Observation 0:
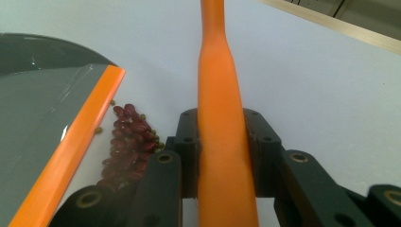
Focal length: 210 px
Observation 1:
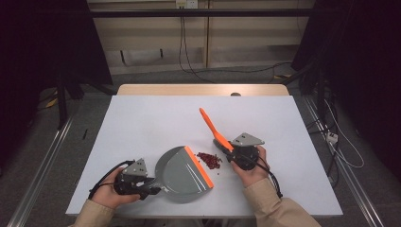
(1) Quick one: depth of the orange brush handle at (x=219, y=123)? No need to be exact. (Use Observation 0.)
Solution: About 92 mm
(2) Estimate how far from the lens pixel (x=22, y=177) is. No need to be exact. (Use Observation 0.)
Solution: About 135 mm
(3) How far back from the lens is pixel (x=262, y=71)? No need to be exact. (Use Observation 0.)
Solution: About 226 mm
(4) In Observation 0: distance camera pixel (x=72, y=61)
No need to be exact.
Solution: About 208 mm
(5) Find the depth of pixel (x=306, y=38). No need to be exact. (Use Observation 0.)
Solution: About 280 mm
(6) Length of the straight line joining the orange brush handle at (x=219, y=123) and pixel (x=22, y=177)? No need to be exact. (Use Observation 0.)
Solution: About 139 mm
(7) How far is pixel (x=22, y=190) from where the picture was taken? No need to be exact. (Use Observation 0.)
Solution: About 130 mm
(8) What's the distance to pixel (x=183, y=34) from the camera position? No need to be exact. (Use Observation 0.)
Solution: About 260 mm
